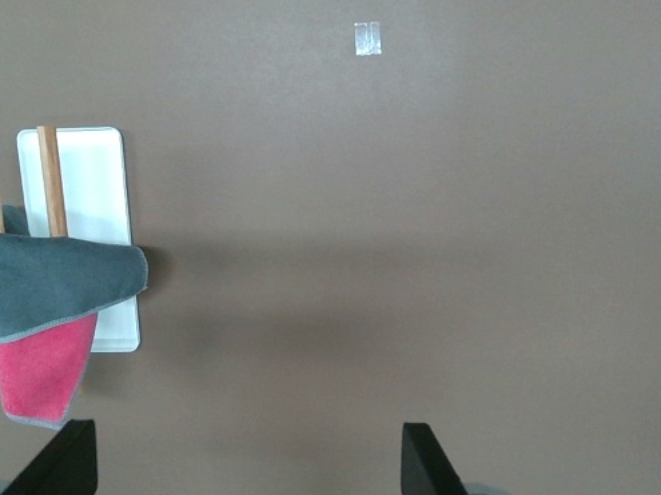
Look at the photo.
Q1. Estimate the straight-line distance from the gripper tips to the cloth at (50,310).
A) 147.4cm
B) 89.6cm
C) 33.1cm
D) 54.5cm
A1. C)

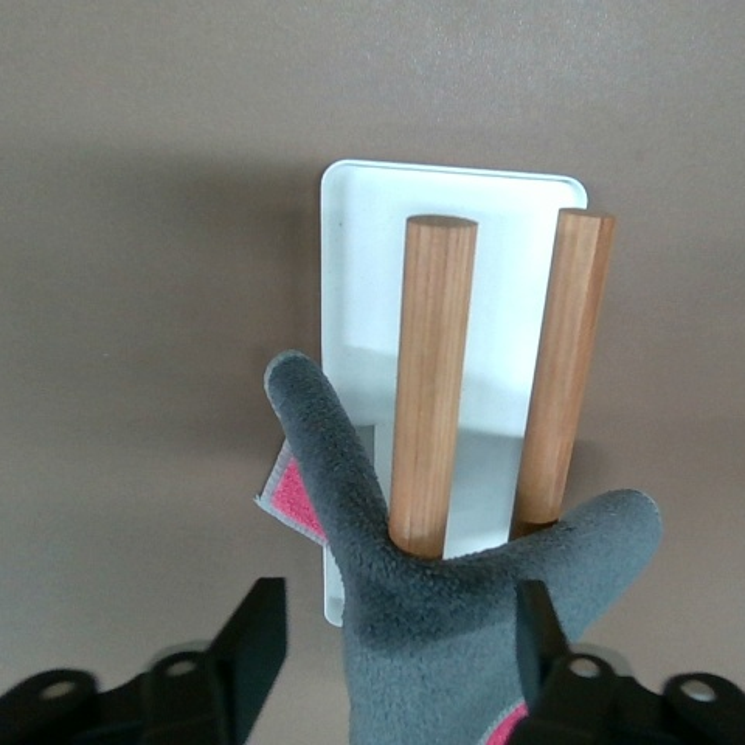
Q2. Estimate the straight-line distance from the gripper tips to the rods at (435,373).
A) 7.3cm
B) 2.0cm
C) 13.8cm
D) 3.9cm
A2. A)

